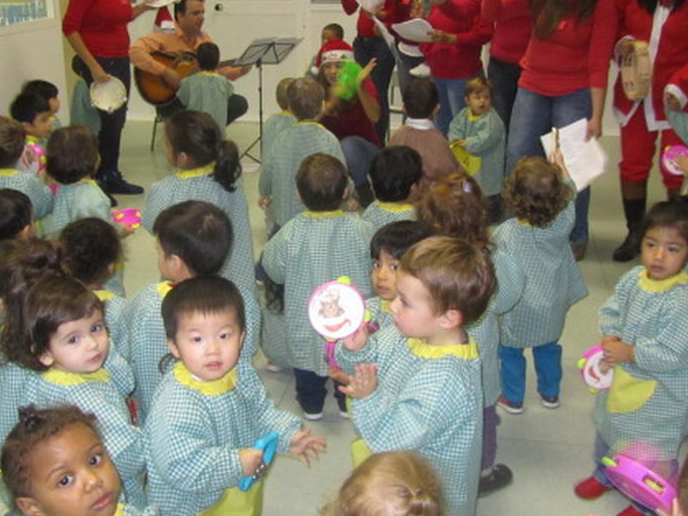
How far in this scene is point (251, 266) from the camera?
335cm

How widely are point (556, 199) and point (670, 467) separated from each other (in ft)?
2.99

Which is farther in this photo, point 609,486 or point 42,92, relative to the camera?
point 42,92

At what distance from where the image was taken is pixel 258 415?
6.55ft

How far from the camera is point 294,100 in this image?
153 inches

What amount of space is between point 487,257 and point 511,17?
310 cm

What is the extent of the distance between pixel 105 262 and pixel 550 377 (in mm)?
1804

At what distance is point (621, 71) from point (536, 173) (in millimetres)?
1767

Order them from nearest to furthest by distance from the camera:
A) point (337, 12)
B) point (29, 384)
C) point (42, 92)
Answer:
1. point (29, 384)
2. point (42, 92)
3. point (337, 12)

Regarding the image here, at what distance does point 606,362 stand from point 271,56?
4.24 meters

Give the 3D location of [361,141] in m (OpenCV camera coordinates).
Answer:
(0.10, -0.67, 4.66)

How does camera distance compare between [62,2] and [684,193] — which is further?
[62,2]

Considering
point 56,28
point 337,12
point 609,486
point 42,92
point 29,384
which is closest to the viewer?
point 29,384

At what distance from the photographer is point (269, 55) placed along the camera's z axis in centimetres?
614

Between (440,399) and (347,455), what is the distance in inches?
49.5

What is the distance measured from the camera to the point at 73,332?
6.02 ft

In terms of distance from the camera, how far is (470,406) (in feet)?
6.09

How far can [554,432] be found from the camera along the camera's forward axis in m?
3.15

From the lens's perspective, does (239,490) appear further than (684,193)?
No

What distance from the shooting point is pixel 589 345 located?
3807mm

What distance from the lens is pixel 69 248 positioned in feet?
7.44

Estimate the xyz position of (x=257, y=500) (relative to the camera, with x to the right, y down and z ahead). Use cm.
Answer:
(-21, 59, 204)

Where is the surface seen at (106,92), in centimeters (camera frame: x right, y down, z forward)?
(-165, -115, 564)
